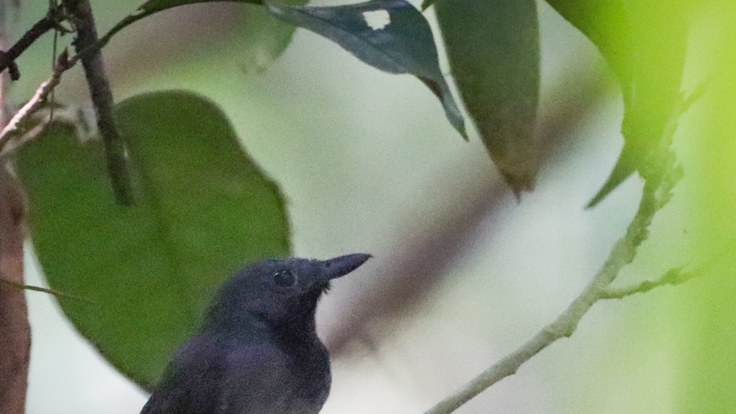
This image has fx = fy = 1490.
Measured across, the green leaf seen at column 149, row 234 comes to 2.9 inches.
